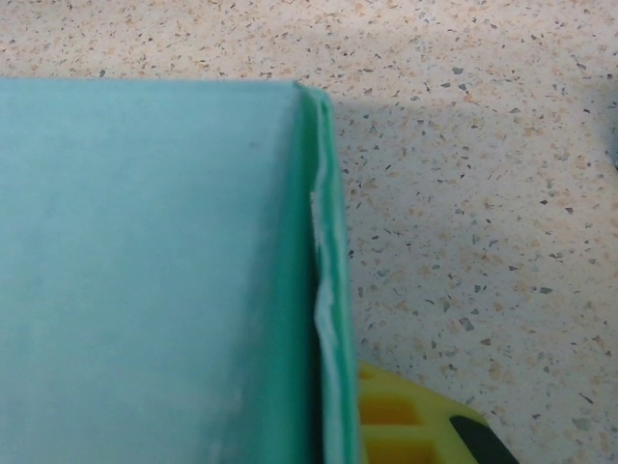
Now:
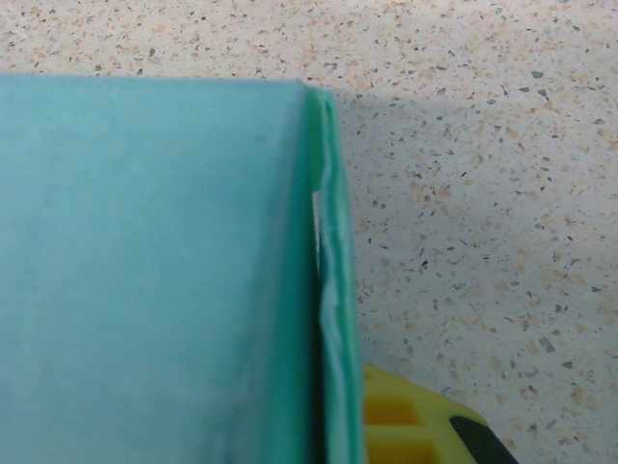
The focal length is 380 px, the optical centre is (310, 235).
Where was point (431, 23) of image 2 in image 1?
[359, 30]
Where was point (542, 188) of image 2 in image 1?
[462, 175]
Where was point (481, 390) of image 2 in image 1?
[403, 371]
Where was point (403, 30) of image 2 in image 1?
[333, 38]
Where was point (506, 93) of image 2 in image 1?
[429, 89]
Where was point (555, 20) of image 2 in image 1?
[474, 20]
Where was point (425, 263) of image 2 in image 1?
[351, 253]
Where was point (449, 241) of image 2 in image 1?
[374, 230]
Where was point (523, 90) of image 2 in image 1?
[445, 85]
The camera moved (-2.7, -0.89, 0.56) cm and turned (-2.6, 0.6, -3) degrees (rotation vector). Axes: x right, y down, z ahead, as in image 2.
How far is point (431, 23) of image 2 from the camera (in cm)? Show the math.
Same point in image 1: (359, 30)
Lens distortion: small
With the camera's turn undone = (359, 30) rotated by (2.6, -0.6, 3) degrees = (368, 10)
Parallax in x = 368 - 431 = -63 px
Pixels from centre = 368 - 310 = 58 px
Depth = (focal length × move right - pixels from centre × move ahead) / parallax = (380 × (-2.7) - 58 × 0.56) / (-63) = (-1026 - 32.48) / (-63) = -1058.48 / (-63) = 16.8 cm
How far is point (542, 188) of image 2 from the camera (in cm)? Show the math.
Same point in image 1: (462, 175)
Lens distortion: small
With the camera's turn undone = (462, 175) rotated by (2.6, -0.6, 3) degrees = (462, 165)
Parallax in x = 462 - 542 = -80 px
Pixels from centre = 462 - 310 = 152 px
Depth = (focal length × move right - pixels from centre × move ahead) / parallax = (380 × (-2.7) - 152 × 0.56) / (-80) = (-1026 - 85.12) / (-80) = -1111.12 / (-80) = 13.9 cm
